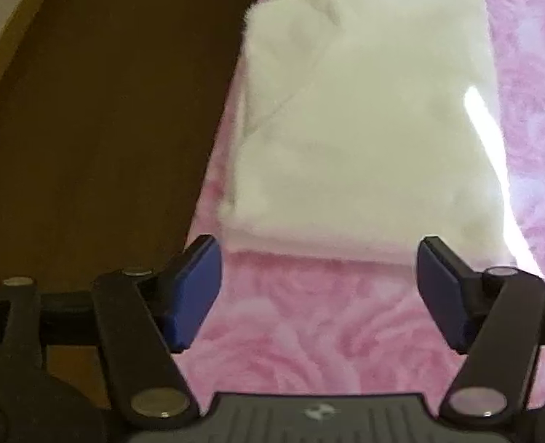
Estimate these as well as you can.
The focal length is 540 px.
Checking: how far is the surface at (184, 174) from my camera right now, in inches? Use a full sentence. The depth of the surface at (184, 174) is 45.0 in.
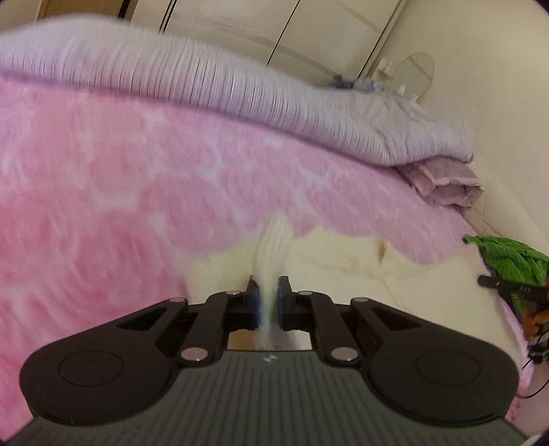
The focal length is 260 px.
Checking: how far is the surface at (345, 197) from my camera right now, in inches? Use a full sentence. The depth of the surface at (345, 197) is 19.0 in.
